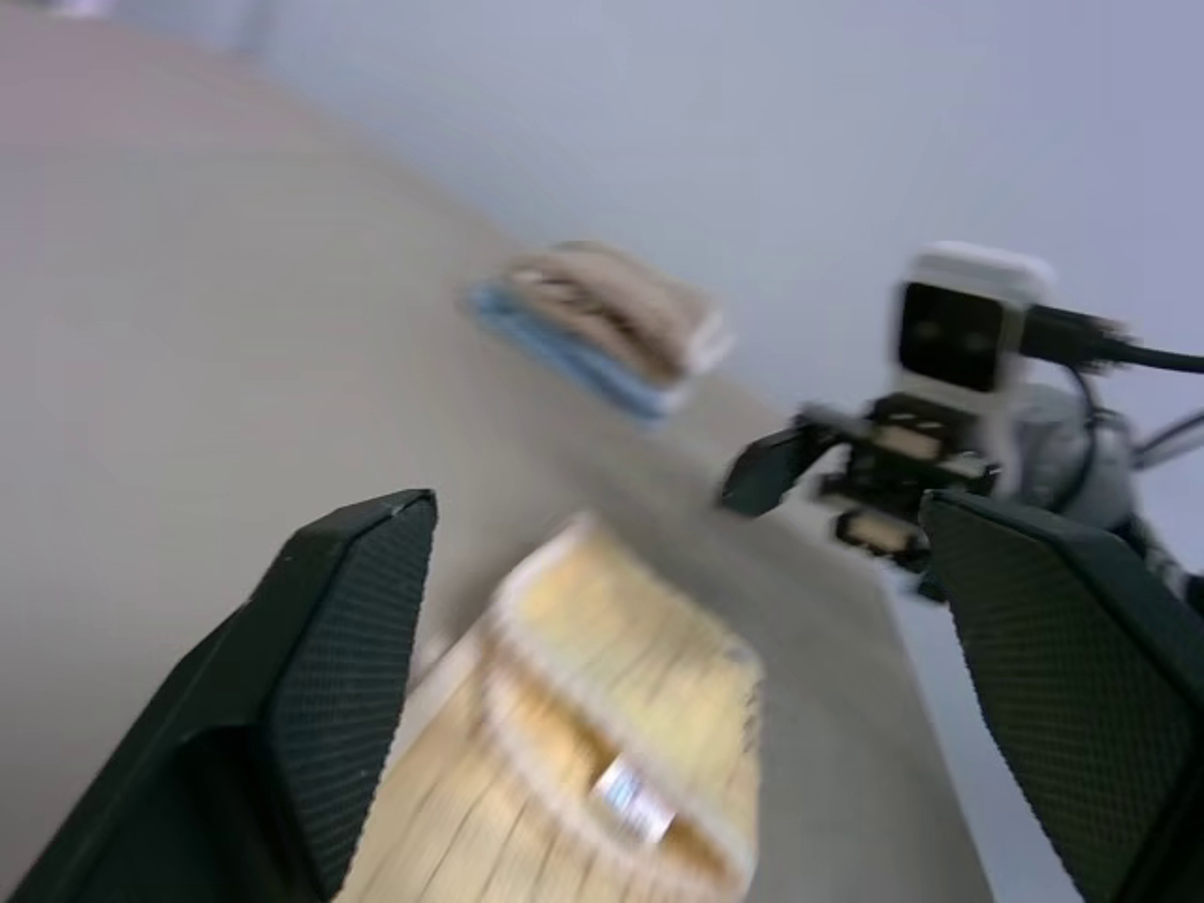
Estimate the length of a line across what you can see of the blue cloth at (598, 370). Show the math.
True span ~ 15.3 cm
Edges: (469, 297), (670, 411)
Apparent span = sqrt((670 - 469)**2 + (411 - 297)**2) = 231 px
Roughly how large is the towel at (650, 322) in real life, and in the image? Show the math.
True span ~ 13.7 cm
Edges: (535, 252), (716, 363)
Apparent span = sqrt((716 - 535)**2 + (363 - 252)**2) = 212 px
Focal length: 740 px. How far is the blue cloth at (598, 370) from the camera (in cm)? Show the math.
Distance from the camera = focal length * true span / apparent span = 740 * 15.3 / 231 = 49.0 cm
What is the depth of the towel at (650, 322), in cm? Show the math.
Distance from the camera = focal length * true span / apparent span = 740 * 13.7 / 212 = 47.8 cm
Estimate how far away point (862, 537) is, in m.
0.28
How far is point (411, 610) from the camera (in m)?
0.09
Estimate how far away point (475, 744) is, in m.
0.20
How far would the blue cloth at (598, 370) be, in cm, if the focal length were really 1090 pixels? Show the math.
Distance from the camera = focal length * true span / apparent span = 1090 * 15.3 / 231 = 72.2 cm
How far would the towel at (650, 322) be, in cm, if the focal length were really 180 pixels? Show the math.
Distance from the camera = focal length * true span / apparent span = 180 * 13.7 / 212 = 11.6 cm
